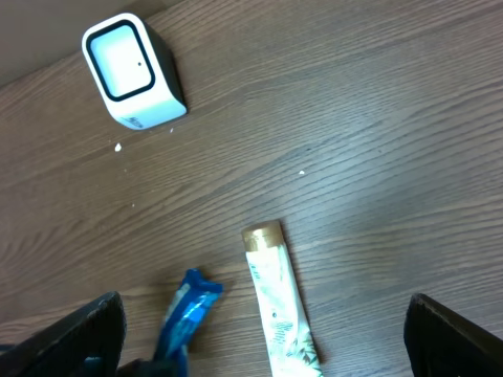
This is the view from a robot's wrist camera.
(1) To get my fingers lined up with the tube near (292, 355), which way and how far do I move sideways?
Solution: Right 3.3 cm.
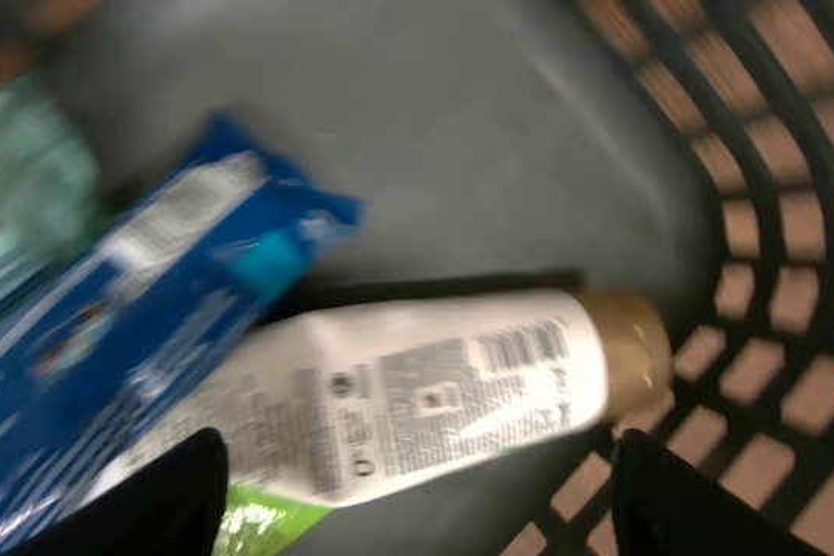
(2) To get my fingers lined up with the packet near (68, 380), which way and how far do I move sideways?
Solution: Left 8.6 cm.
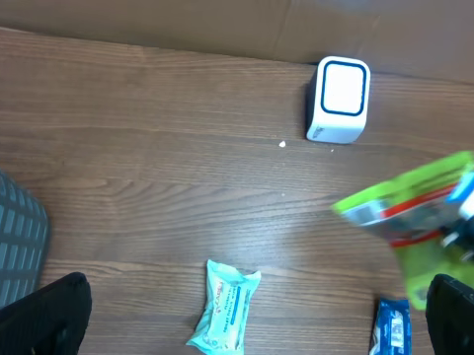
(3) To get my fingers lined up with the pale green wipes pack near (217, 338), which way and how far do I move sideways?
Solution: Left 4.8 cm.
